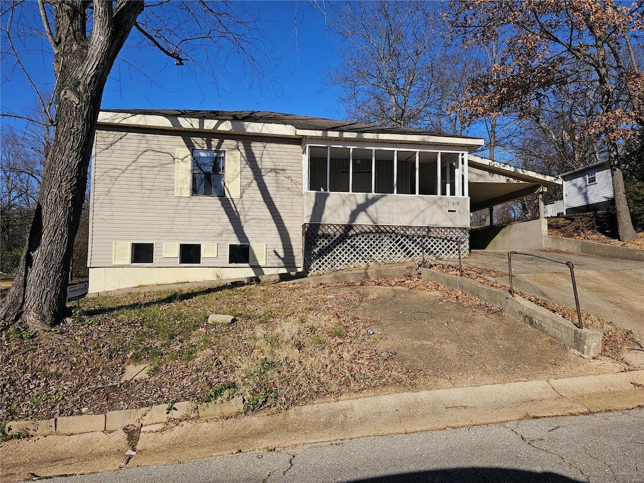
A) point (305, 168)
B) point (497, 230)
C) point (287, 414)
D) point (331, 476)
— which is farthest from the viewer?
point (497, 230)

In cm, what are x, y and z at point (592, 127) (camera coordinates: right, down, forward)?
(895, -378, 1385)

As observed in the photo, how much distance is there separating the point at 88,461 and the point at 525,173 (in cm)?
1611

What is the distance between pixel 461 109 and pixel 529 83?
2.56 m

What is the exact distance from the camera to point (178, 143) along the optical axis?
13.0 metres

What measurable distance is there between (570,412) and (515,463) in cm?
143

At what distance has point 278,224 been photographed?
531 inches

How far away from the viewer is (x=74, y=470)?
3652 millimetres

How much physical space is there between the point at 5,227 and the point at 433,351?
32.7 meters

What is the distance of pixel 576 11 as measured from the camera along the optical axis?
13.6 metres

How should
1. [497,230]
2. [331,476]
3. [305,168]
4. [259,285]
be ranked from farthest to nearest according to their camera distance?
[497,230] > [305,168] > [259,285] > [331,476]

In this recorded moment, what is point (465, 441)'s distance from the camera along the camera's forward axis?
3.76m

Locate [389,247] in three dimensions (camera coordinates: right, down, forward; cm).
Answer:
(212, 19, 1312)

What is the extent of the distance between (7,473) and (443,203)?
12.3m

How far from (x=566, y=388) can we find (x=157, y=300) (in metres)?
7.69

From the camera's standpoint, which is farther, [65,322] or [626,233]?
[626,233]

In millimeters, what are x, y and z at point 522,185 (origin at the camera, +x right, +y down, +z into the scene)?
(7937, -2223, 16516)

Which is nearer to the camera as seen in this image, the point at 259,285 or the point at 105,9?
the point at 105,9

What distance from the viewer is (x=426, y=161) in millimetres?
15617

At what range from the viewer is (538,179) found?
16.0 meters

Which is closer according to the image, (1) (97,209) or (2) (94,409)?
(2) (94,409)

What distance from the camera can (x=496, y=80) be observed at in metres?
16.7

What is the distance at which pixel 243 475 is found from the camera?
10.9 ft
